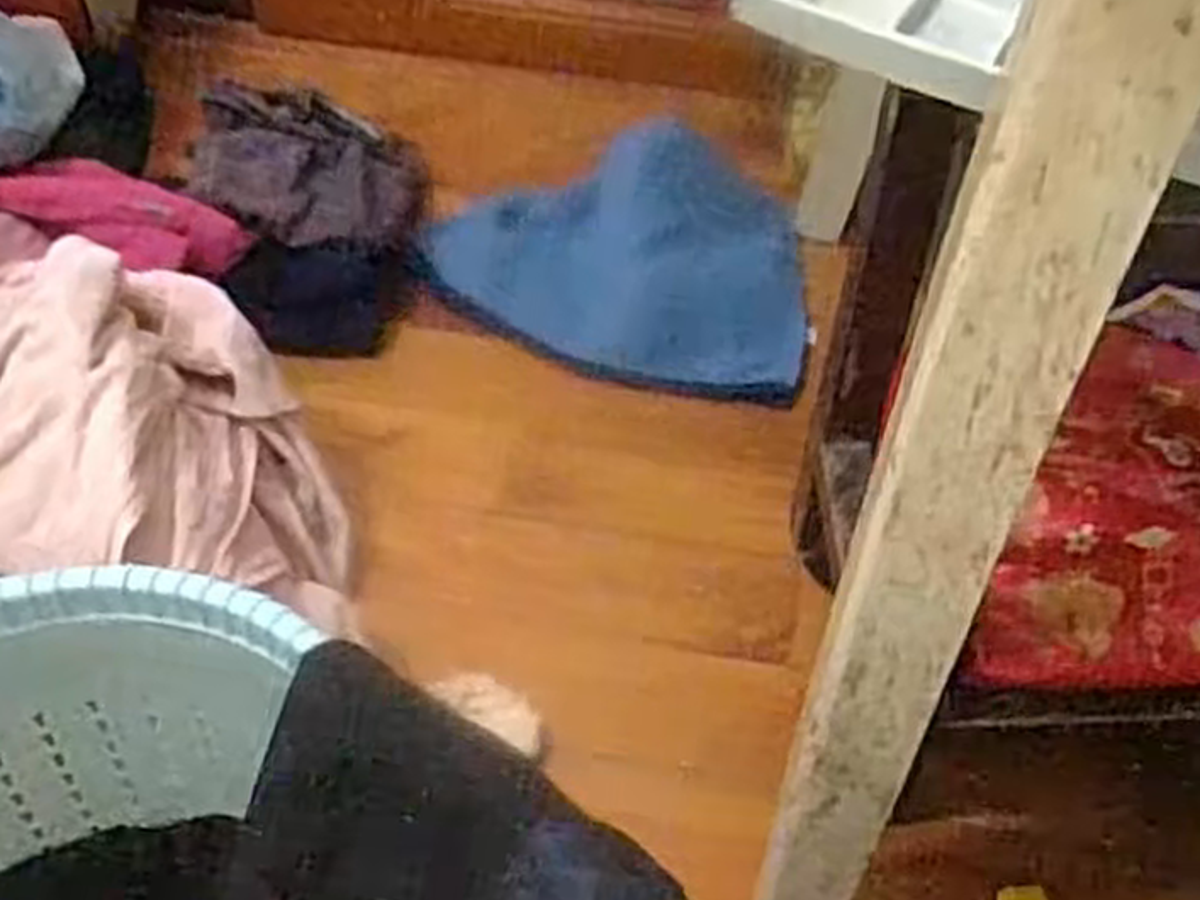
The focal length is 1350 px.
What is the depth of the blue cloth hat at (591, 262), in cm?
112.1
